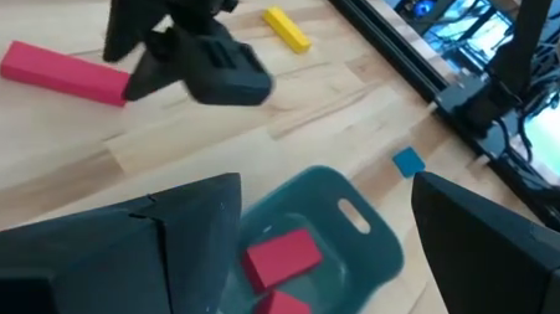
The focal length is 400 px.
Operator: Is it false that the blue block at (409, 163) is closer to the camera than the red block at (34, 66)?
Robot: yes
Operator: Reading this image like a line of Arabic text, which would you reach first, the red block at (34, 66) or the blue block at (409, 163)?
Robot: the blue block
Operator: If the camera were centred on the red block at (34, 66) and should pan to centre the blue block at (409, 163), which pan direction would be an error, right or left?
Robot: left
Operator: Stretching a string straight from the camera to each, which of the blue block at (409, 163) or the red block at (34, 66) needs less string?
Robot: the red block
